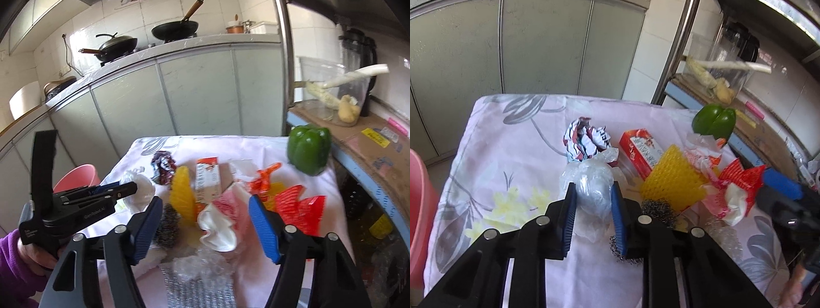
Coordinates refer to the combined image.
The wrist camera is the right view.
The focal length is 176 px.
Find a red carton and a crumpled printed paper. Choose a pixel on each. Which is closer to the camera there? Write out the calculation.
Red carton: at (638, 150), depth ≈ 22.7 cm
Crumpled printed paper: at (586, 139), depth ≈ 19.0 cm
Depths: 19.0 < 22.7
Closer to the camera: crumpled printed paper
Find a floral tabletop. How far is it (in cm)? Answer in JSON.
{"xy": [496, 150], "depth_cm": 20.9}
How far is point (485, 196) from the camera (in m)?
0.160
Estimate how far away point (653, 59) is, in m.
0.891
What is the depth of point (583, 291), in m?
0.115
